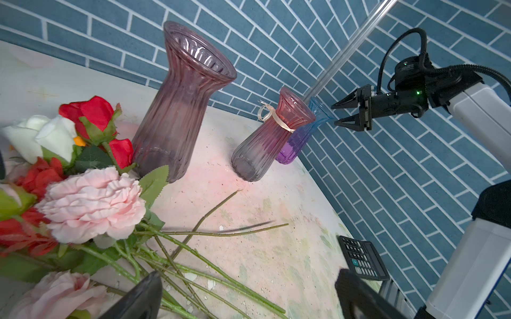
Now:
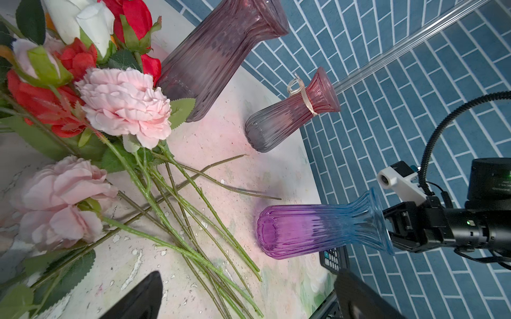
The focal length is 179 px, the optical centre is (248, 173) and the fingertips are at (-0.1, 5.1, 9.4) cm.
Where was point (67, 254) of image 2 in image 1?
out of view
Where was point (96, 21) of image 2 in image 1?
[56, 134]
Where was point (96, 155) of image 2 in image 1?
[77, 260]
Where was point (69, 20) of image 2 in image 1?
[29, 143]
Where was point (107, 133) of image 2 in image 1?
[75, 242]
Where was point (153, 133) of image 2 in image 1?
[125, 222]
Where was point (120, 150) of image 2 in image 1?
[98, 249]
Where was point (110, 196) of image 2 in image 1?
[100, 297]
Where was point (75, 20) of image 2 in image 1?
[34, 142]
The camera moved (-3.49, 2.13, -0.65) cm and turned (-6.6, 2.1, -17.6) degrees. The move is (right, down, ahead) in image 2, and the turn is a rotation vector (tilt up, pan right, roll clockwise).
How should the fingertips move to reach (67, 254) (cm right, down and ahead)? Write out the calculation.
In image 1: out of view, so can't triangulate
Depth by eye: about 16.8 cm
Right of the camera: about -17.1 cm
Down from the camera: about 7.0 cm
Offset = (right, down, depth) - fingertips = (-17.1, 7.0, 16.8) - (-0.1, 5.1, 9.4) = (-17.0, 1.9, 7.4) cm
Is that point where the fingertips would close? no
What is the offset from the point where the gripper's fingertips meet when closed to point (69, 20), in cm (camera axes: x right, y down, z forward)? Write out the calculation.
In image 1: (29, 143)
Lens distortion: small
With the camera's turn undone = (29, 143) rotated by (6.6, -2.1, 17.6) degrees = (25, 46)
Parallax in x = 25 - 69 = -44 px
Pixels from centre = 25 - 248 = -223 px
Depth = (focal length * move right - pixels from centre * move ahead) / parallax = (179 * (-3.49) - (-223) * (-0.65)) / (-44) = (-624.71 - 144.95) / (-44) = -769.66 / (-44) = 17.5 cm
Right of the camera: about -17.4 cm
Down from the camera: about -14.1 cm
Offset = (right, down, depth) - fingertips = (-17.4, -14.1, 17.5) - (-0.1, 5.1, 9.4) = (-17.3, -19.2, 8.1) cm
Is that point where the fingertips would close? no
